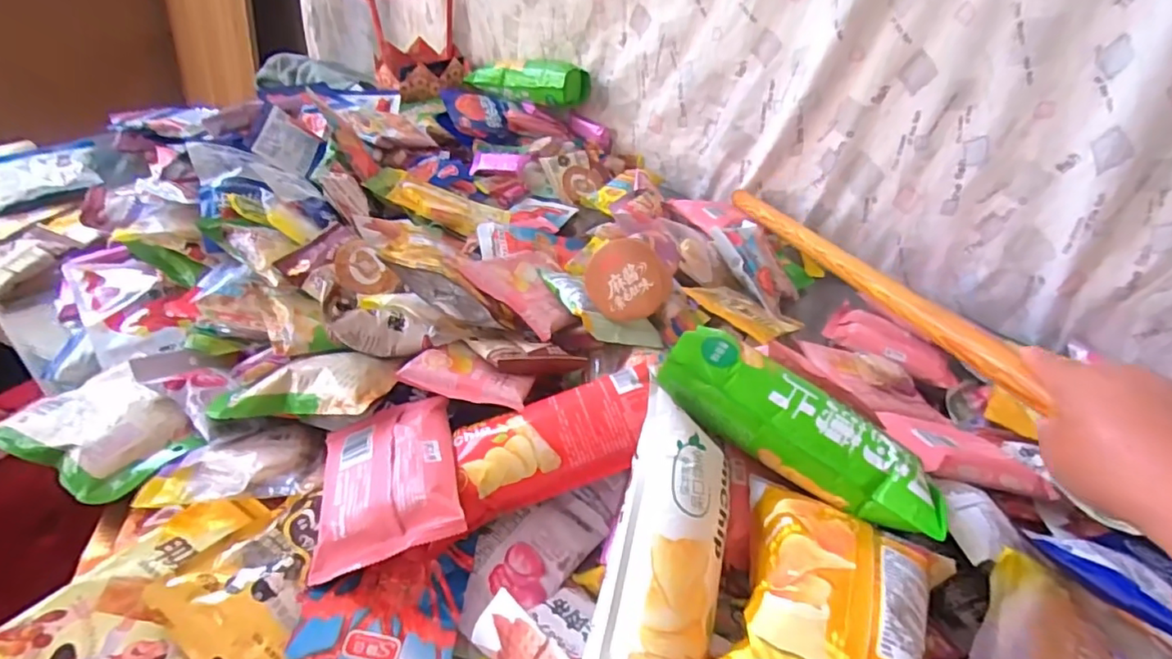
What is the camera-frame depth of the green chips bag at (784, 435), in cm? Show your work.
Edge pixels: (666, 352), (948, 528)
Real size across the view ≈ 23.3 cm
Size in the image = sqrt((948 - 666)^2 + (528 - 352)^2) = 332 px
Focal length ≈ 580 px
Depth = focal length * real size / size in the image = 580 * 23.3 / 332 = 40.7 cm
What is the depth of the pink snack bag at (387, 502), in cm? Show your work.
Edge pixels: (446, 399), (307, 585)
Real size across the view ≈ 17.3 cm
Size in the image = sqrt((446 - 307)^2 + (585 - 399)^2) = 232 px
Depth = focal length * real size / size in the image = 580 * 17.3 / 232 = 43.2 cm
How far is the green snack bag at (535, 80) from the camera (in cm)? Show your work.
Edge pixels: (467, 74), (590, 88)
Real size across the view ≈ 20.6 cm
Size in the image = sqrt((590 - 467)^2 + (88 - 74)^2) = 124 px
Depth = focal length * real size / size in the image = 580 * 20.6 / 124 = 96.4 cm
